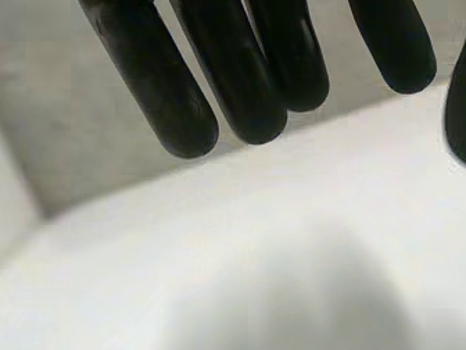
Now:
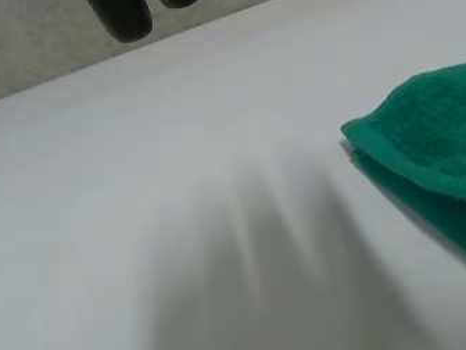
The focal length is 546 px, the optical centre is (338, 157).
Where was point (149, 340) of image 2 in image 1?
out of view
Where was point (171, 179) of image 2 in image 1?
out of view
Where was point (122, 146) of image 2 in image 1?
[304, 277]
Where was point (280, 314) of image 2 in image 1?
out of view
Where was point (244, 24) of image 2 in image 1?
[428, 107]
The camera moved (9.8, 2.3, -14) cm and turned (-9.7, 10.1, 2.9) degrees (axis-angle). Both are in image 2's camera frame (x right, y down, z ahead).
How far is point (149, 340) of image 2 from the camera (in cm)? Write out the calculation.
Same point in image 1: out of view, so can't triangulate
Estimated depth ≈ 20.7 cm
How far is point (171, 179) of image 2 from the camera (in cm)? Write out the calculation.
Same point in image 1: out of view, so can't triangulate
Estimated depth ≈ 32.5 cm
